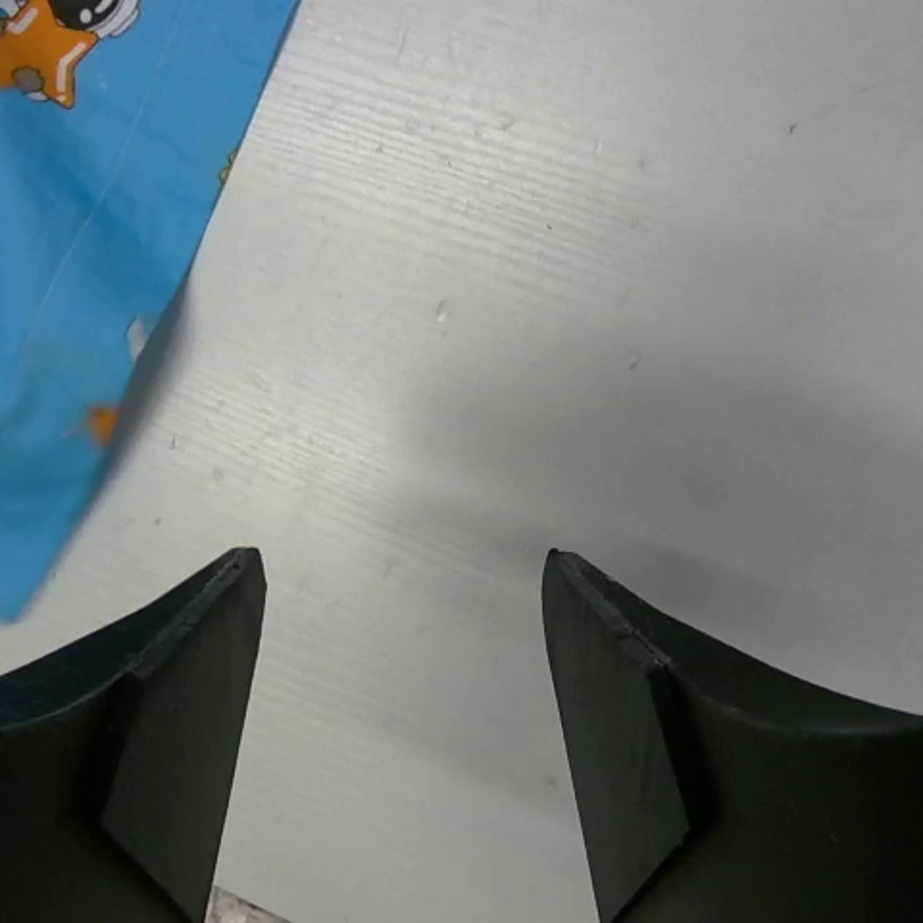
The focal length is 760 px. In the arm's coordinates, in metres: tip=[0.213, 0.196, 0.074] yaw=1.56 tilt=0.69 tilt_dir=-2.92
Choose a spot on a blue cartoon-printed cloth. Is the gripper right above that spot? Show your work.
Blue cartoon-printed cloth: pixel (10, 172)
Spot straight below the gripper: (450, 484)
Offset right in the image ≈ -0.133 m
Offset up in the image ≈ 0.092 m
Image right, in the arm's axes = (cos(yaw), sin(yaw)) = (cos(1.56), sin(1.56)) = (0.011, 1.000)
Image up, in the arm's axes = (-sin(yaw), cos(yaw)) = (-1.000, 0.011)
Move = offset right · image right + offset up · image up = -0.133 · (0.011, 1.000) + 0.092 · (-1.000, 0.011) = (-0.093, -0.132) m
New position = tip + move = (0.213, 0.196) + (-0.093, -0.132) = (0.120, 0.064) m
Length of the move = √((-0.093)² + (-0.132)²) = 0.161 m
Lined up (within 0.02 m)? 0.161 ≥ 0.02, so no
